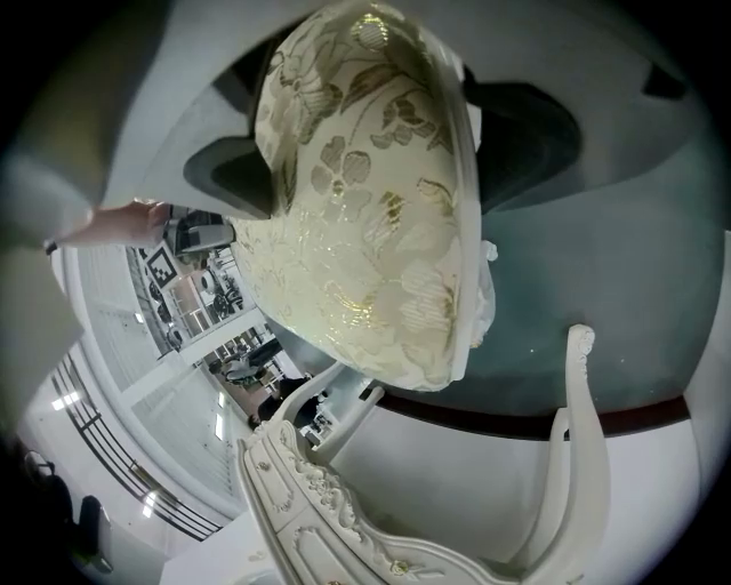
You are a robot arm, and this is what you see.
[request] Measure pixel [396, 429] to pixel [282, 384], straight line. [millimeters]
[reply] 1876 mm
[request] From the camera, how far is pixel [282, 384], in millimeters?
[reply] 2046 mm
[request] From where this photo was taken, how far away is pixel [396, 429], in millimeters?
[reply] 773 mm
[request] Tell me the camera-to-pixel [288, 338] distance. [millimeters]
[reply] 1932 mm
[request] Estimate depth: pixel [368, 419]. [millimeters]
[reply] 904 mm
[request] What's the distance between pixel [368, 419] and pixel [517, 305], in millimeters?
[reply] 974 mm
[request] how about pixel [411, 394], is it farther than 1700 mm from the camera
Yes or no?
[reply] no
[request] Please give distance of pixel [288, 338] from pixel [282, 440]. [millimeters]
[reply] 1644 mm
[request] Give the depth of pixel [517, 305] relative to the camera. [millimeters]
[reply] 376 mm
